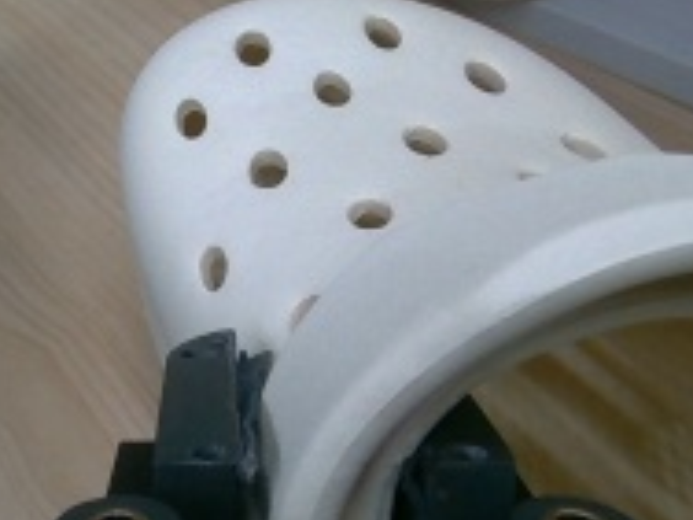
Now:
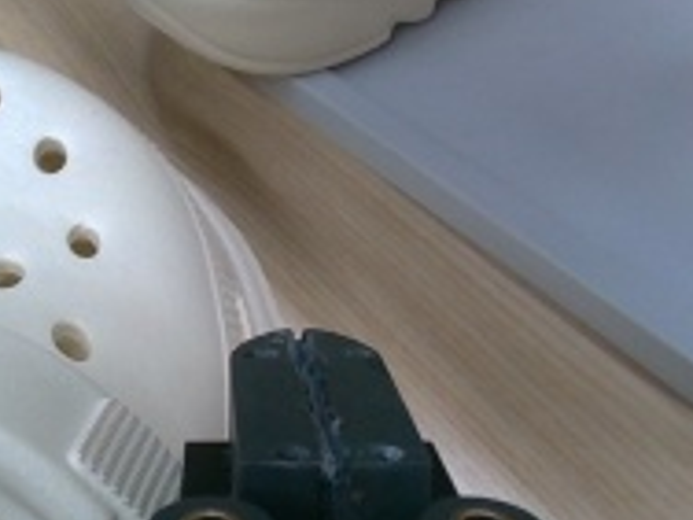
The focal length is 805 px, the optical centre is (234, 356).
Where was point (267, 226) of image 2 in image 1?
hidden
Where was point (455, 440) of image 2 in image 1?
out of view
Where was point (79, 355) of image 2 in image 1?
hidden
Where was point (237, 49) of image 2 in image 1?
out of view
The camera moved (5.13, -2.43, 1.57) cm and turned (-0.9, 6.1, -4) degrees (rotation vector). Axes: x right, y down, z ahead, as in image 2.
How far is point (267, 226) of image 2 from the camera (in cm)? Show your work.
Same point in image 1: hidden, so can't triangulate
Depth ≈ 21.0 cm
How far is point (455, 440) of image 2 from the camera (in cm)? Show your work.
Same point in image 1: out of view, so can't triangulate
Depth ≈ 17.4 cm
